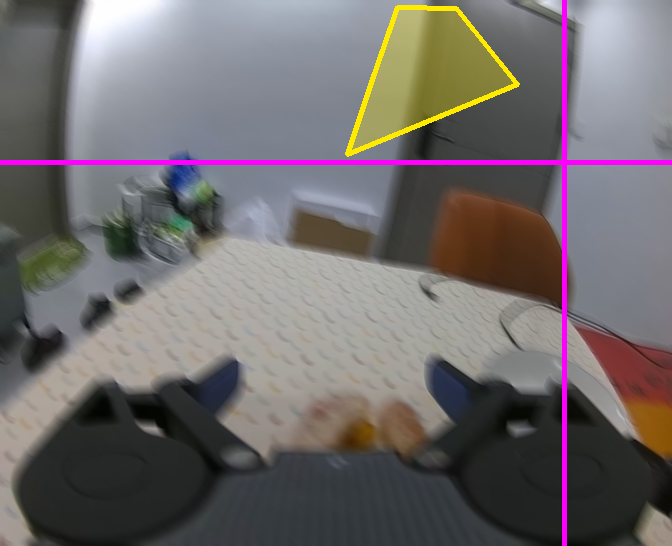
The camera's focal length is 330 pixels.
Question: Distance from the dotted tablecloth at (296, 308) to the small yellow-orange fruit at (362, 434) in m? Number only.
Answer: 0.211

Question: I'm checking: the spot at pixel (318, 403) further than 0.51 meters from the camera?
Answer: no

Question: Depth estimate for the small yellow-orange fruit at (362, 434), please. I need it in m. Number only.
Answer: 0.233

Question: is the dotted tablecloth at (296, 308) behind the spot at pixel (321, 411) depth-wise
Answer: yes

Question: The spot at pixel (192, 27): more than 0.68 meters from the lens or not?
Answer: yes

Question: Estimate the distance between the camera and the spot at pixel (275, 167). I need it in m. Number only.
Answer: 1.722

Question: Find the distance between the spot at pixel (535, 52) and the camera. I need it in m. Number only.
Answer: 1.213

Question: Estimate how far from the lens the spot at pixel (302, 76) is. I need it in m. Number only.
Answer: 1.501

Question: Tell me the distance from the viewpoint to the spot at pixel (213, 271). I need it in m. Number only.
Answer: 0.468

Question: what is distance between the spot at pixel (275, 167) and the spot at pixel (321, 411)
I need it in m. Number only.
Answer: 1.665

